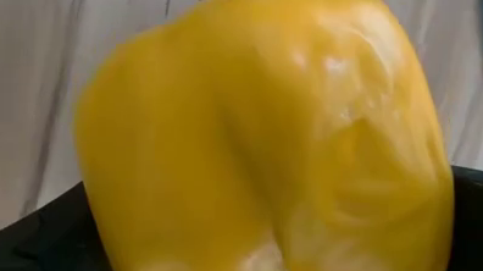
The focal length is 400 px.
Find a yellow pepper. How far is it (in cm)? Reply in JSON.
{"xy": [268, 156], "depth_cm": 6.3}
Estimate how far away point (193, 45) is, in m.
0.064
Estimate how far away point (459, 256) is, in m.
0.071
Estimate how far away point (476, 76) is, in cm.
14.2
